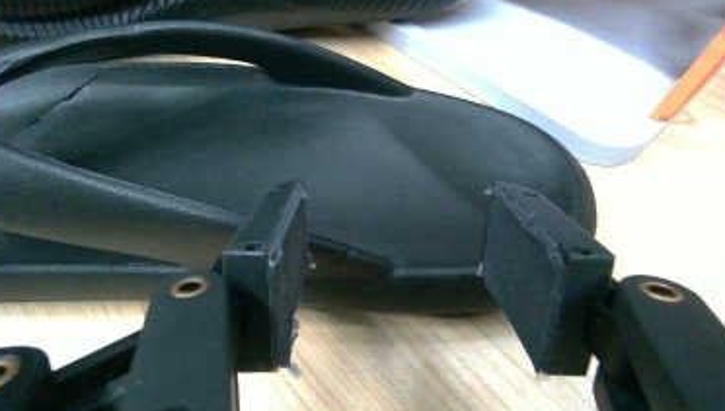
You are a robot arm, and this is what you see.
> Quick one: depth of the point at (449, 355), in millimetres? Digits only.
138
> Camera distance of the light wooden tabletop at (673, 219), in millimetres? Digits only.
165
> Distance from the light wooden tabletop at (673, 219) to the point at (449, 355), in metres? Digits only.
0.106
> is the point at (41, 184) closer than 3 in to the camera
nope
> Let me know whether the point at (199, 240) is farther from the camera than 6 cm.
yep
